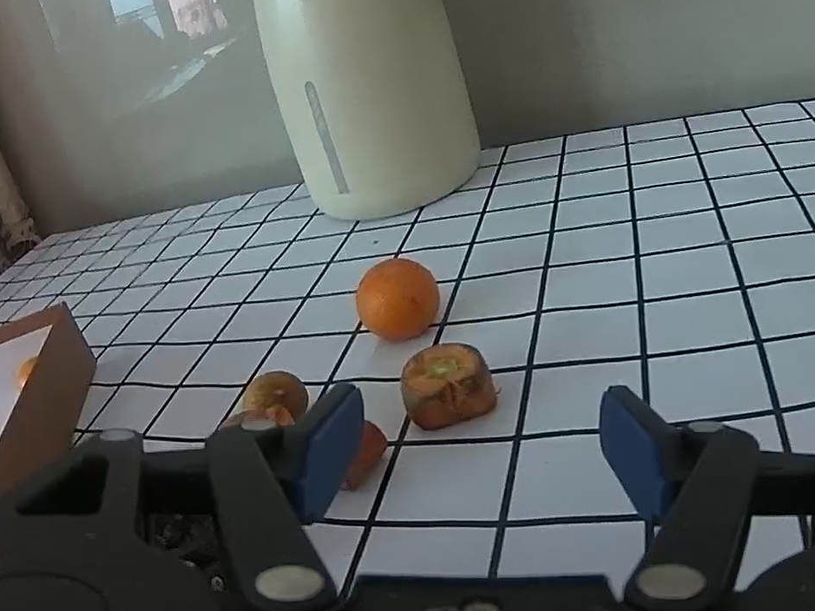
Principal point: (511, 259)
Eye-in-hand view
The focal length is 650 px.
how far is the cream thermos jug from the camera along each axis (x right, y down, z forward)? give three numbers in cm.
(-8.4, -14.4, 38.1)
